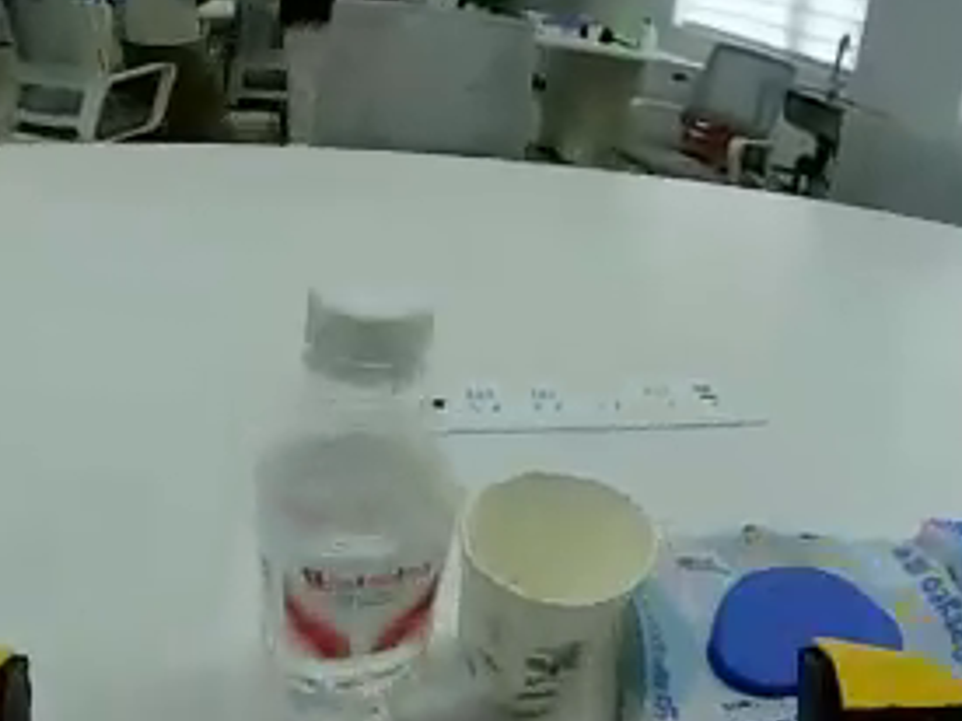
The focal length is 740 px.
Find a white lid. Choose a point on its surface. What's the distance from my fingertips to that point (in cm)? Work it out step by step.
Where the fingertips would meet: at (400, 618), depth ≈ 12.4 cm
White lid: at (365, 334), depth ≈ 16.9 cm
Ahead = object depth − fingertip depth = 16.9 − 12.4 = 4.5 cm
Right of the fingertips ≈ -0.9 cm
Down from the fingertips ≈ -5.0 cm
Total distance = √(ahead² + right² + down²) = √(4.5² + (-0.9)² + (-5.0)²) = 6.8 cm
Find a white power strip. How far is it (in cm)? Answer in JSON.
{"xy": [652, 404], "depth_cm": 47.7}
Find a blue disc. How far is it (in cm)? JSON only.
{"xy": [785, 607], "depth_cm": 30.3}
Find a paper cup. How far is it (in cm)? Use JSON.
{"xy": [557, 551], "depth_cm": 26.0}
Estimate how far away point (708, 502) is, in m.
0.393
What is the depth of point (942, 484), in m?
0.419
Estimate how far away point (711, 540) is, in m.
0.340
